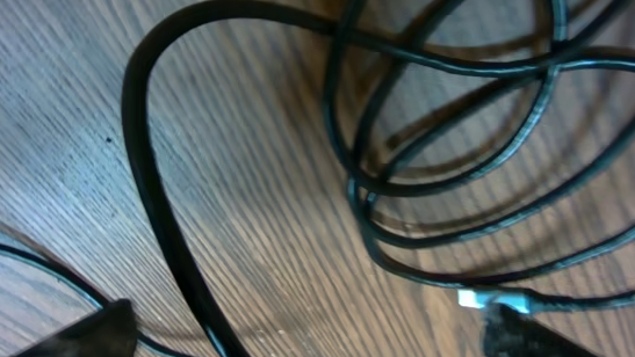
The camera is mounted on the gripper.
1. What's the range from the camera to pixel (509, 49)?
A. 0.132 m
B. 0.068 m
A
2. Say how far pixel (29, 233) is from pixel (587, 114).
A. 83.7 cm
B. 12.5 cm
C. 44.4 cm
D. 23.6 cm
D
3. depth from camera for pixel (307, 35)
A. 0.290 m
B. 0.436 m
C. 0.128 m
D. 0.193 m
C
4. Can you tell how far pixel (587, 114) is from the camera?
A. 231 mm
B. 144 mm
B
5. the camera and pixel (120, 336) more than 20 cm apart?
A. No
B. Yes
A
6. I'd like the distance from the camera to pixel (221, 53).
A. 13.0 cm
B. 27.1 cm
A
